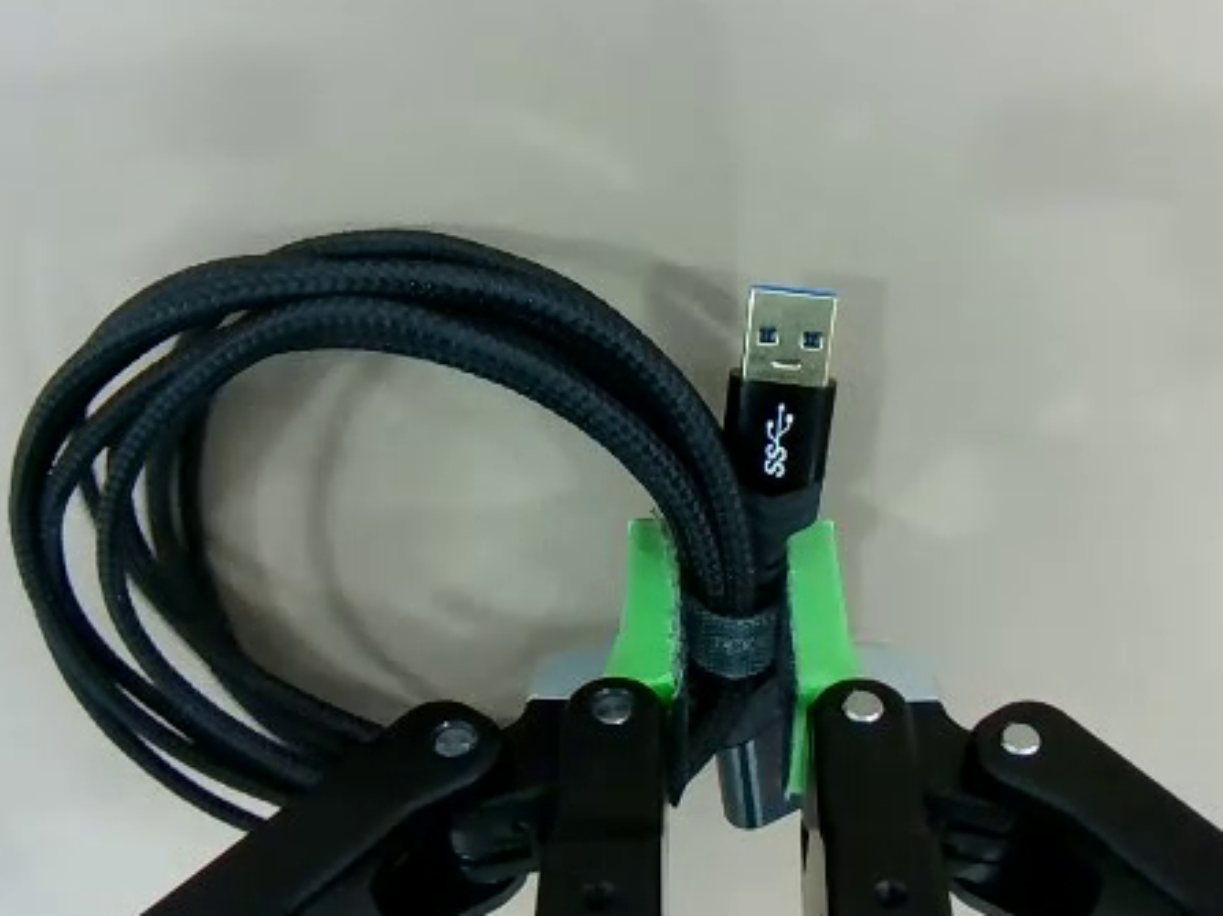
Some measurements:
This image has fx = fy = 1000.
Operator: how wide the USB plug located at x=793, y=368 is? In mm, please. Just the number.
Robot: 14
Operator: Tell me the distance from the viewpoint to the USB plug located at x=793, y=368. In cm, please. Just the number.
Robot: 13.0
